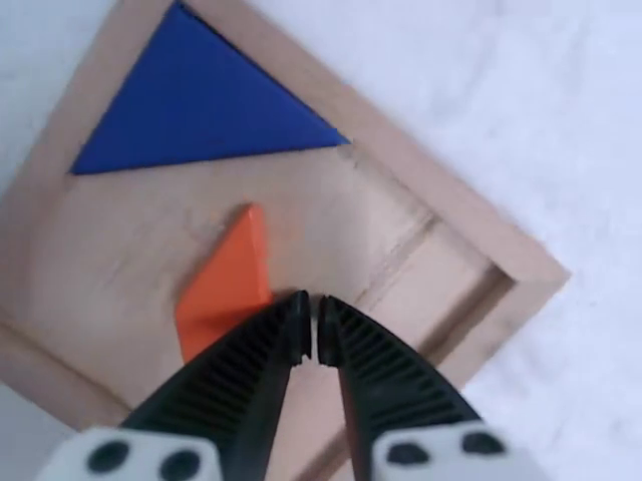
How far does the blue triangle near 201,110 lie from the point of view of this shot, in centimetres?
Around 11.0 cm.
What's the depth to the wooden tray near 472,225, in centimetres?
Its depth is about 11.9 cm.
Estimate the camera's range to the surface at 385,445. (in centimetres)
Maybe 7.4 cm.
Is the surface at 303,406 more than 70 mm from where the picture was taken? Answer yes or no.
yes
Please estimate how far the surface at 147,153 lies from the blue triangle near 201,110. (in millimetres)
approx 17 mm
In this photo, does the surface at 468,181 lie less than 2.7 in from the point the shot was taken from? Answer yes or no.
no
